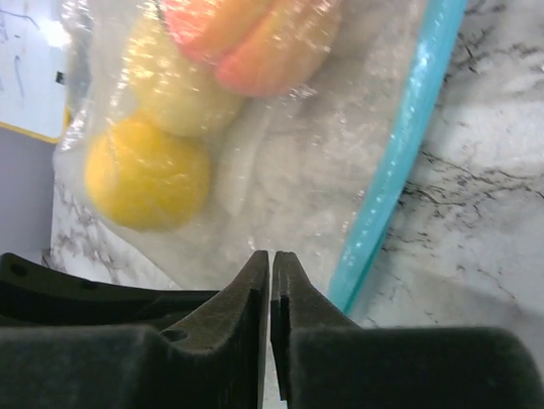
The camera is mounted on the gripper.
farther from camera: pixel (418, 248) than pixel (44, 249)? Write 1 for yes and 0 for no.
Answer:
0
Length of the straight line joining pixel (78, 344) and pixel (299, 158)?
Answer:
That's roughly 19.9 centimetres.
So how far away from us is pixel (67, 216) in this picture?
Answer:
59.9 centimetres.
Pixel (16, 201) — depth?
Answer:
Depth: 66.7 centimetres.
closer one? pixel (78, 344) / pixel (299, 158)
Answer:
Pretty sure it's pixel (78, 344).
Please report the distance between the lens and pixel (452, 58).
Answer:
Roughly 15.8 centimetres.
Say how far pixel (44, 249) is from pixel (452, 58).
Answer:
It's about 75.0 centimetres.
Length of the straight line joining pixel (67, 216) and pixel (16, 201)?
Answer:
I get 13.6 centimetres.
